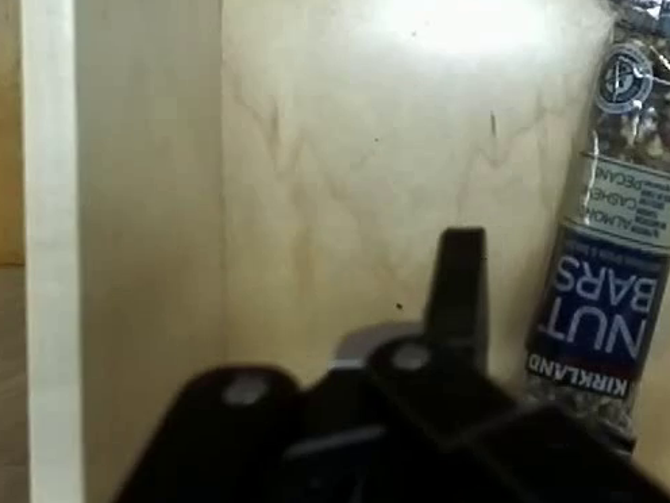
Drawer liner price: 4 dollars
[request] Find the depth of the open drawer located at (123, 227). Answer in a sentence.
[reply] The camera is separated from the open drawer located at (123, 227) by 26.2 centimeters.
[request] Estimate the camera's range to the spot at (161, 61). Answer in a sentence.
[reply] The spot at (161, 61) is at a depth of 28.2 centimeters.
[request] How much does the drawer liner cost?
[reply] 4 dollars
[request] Range to the spot at (195, 240)? Answer in a sentence.
[reply] In camera coordinates, the spot at (195, 240) has a depth of 30.6 centimeters.
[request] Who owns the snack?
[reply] I can't tell who owns the snack from the photo.
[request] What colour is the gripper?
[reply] The gripper is black.
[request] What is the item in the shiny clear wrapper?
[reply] It is a Kirkland nut bar.
[request] Give the depth of the spot at (41, 221) relative to the camera. Answer in a sentence.
[reply] Judging by eye, the spot at (41, 221) is 24.3 centimeters from the camera.
